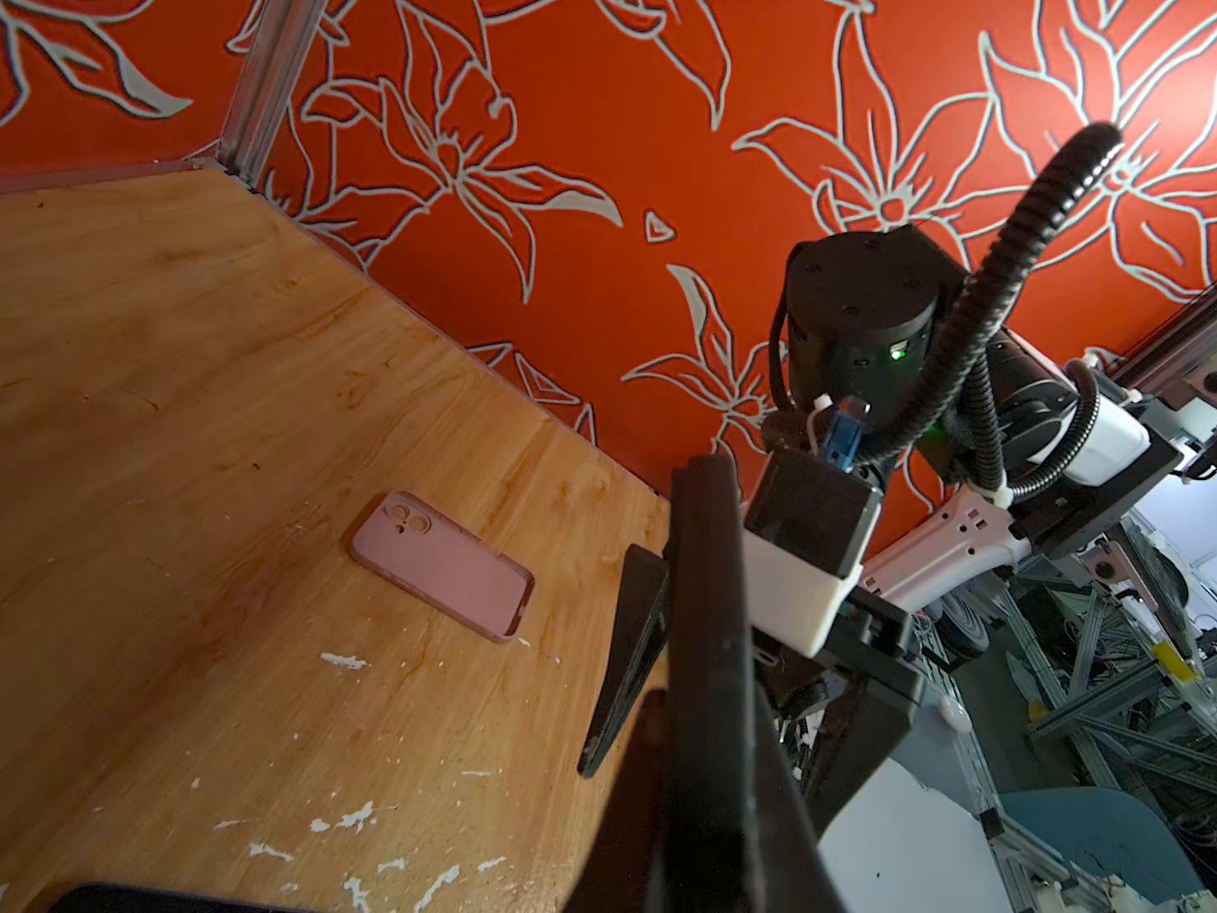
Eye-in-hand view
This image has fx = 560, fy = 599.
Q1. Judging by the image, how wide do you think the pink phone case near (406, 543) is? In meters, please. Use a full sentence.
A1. Measured across, the pink phone case near (406, 543) comes to 0.068 meters.

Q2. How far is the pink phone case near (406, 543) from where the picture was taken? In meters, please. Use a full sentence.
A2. Relative to the camera, the pink phone case near (406, 543) sits at a depth of 0.463 meters.

